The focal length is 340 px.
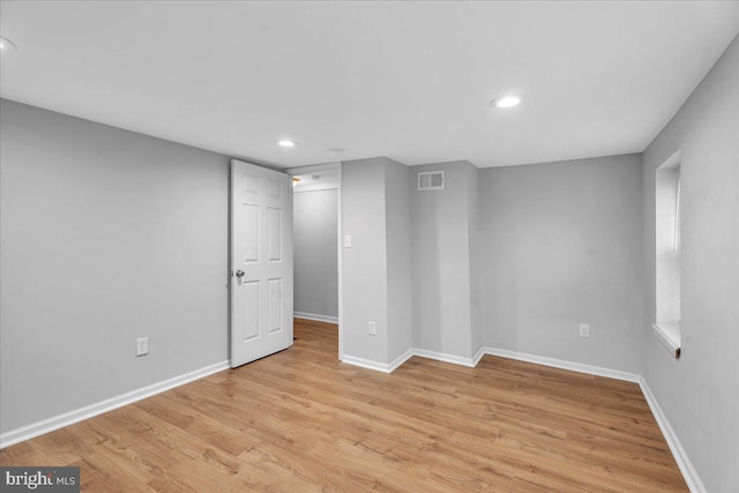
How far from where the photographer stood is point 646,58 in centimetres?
156

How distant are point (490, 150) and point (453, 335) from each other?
6.36 ft

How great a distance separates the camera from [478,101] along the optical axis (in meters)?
2.05

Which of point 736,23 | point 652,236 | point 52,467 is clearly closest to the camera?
point 736,23

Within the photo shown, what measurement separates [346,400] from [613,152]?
332cm

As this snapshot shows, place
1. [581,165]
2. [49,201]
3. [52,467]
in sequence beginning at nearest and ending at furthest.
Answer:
[52,467] < [49,201] < [581,165]

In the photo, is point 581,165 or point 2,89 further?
point 581,165

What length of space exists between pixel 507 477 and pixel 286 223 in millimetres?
3228

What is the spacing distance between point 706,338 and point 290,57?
2390mm

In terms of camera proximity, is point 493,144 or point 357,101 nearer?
point 357,101

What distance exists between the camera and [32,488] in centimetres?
185

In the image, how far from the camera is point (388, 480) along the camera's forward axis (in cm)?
189

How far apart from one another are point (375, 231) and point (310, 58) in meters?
2.11

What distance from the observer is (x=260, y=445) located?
2.21 meters

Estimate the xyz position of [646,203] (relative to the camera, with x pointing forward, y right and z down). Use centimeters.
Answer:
(303, 244, -38)

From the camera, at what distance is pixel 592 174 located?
3420 millimetres

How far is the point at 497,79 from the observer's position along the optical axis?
5.80 ft

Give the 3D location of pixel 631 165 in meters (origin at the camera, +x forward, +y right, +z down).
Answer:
(3.26, 2.48, -0.77)

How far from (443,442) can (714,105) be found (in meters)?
2.34

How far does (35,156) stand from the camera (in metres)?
2.25

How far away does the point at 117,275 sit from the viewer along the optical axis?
265 cm

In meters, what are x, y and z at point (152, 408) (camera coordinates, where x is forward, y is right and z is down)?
(2.67, -1.68, 1.25)
